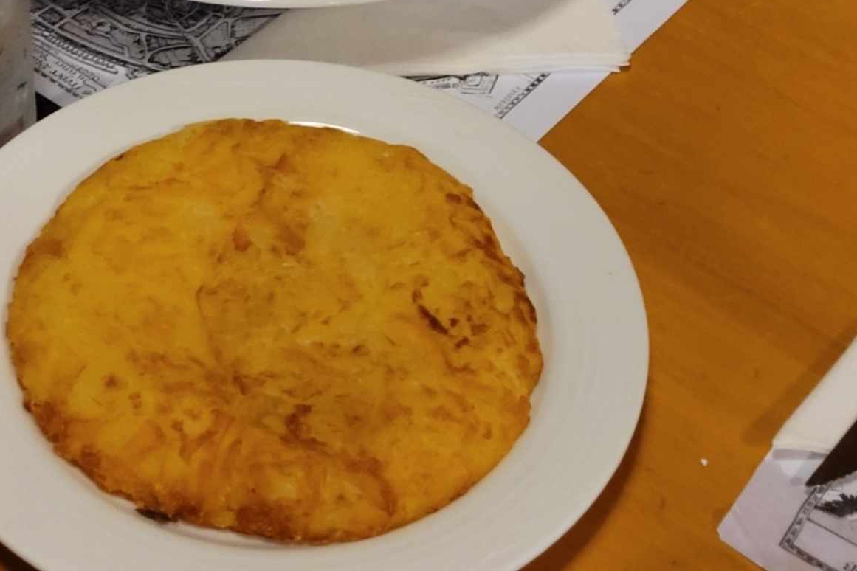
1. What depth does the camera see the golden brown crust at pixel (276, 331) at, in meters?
It's about 0.548 m away.
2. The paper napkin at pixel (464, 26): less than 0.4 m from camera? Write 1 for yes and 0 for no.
0
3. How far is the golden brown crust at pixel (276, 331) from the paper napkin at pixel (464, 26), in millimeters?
Around 204 mm, point to point.
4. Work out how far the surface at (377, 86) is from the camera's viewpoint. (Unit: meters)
Around 0.627 m.
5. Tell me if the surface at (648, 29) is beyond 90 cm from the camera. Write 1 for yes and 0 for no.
0
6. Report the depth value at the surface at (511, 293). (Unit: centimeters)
It's roughly 56.7 cm from the lens.
